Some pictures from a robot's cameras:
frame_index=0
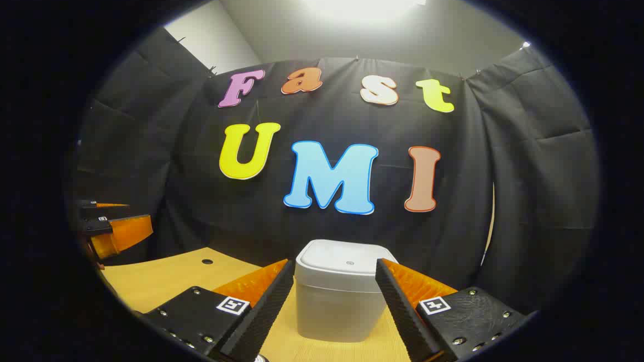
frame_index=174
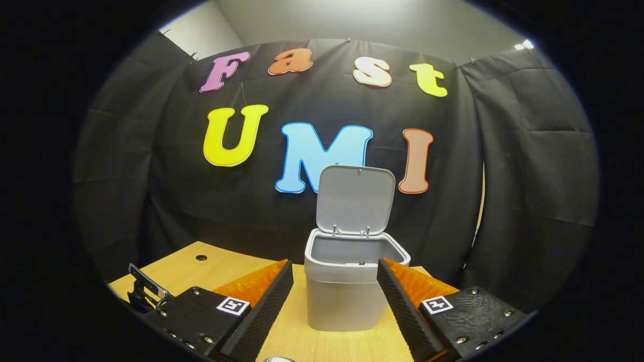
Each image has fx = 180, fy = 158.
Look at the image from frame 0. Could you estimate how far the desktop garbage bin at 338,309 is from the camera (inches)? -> 9.8 inches
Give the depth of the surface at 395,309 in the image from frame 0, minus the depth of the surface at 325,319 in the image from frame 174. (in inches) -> -8.0 inches
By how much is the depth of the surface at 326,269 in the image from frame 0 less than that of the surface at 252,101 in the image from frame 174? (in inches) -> 14.8 inches
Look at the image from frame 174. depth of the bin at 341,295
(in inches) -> 10.5 inches
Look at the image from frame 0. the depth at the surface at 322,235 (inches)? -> 25.7 inches
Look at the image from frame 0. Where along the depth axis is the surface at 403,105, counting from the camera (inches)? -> 26.3 inches
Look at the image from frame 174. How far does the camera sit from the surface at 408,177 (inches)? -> 25.2 inches
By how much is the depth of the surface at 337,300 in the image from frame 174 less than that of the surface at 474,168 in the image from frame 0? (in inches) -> 11.4 inches
